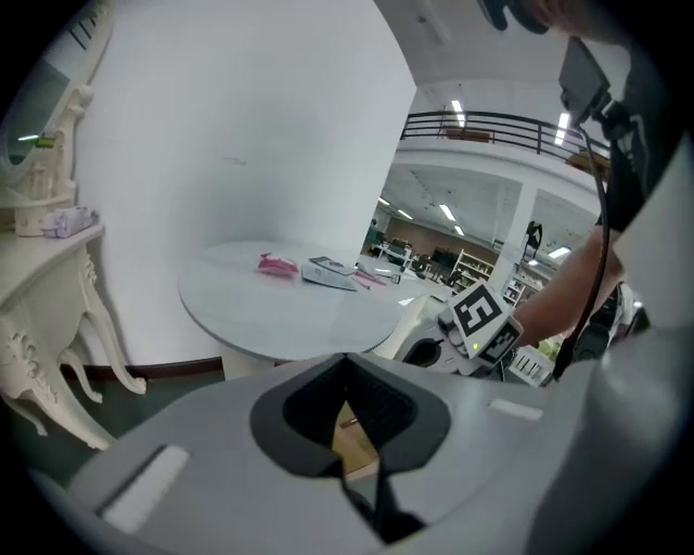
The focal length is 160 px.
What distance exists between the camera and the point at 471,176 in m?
1.930

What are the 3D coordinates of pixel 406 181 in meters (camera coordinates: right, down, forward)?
(1.575, -2.467, 3.730)

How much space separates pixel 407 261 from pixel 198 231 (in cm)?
582.2

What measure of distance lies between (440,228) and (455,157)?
329.4 centimetres

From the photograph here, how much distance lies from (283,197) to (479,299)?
706mm

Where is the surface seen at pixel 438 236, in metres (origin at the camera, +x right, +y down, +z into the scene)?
(3.120, -1.344, 4.945)

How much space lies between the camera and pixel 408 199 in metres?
4.522

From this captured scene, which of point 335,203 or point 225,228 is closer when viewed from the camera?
point 225,228

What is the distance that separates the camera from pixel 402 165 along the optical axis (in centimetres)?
265.7

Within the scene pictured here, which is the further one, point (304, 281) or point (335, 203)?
point (335, 203)

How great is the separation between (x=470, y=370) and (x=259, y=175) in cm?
76.9

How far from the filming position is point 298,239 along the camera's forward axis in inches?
29.39

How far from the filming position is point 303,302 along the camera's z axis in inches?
11.68

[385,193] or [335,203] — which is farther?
[385,193]

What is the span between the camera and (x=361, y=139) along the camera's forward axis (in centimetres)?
69.3

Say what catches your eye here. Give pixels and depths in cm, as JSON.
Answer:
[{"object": "red packet", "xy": [277, 263], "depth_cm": 35.4}]

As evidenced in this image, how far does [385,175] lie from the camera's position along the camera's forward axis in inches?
36.09

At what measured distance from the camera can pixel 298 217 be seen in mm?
698
